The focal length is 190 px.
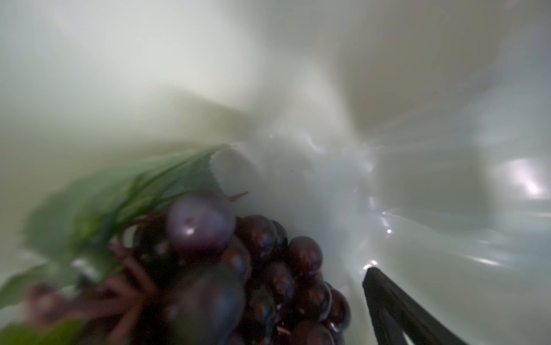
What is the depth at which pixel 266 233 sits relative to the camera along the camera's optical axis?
0.094 metres

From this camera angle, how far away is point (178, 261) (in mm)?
70

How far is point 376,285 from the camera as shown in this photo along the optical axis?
8.6 cm

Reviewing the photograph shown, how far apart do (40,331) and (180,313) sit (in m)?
0.036

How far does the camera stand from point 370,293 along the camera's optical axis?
9.0cm

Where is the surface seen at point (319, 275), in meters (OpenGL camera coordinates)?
(0.028, -0.056, -0.106)

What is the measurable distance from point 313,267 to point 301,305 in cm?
1.8

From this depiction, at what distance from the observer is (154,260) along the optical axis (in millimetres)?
70

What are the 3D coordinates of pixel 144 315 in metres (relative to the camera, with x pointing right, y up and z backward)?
(-0.040, -0.044, -0.062)

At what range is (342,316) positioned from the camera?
0.106 metres

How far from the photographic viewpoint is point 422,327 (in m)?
0.062

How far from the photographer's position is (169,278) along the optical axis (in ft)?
0.230

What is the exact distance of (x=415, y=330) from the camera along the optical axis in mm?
64

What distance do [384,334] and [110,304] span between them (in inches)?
4.05

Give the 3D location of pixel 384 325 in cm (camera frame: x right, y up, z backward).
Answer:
(4.9, -6.3, -8.2)

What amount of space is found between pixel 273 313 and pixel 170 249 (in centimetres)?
4.9
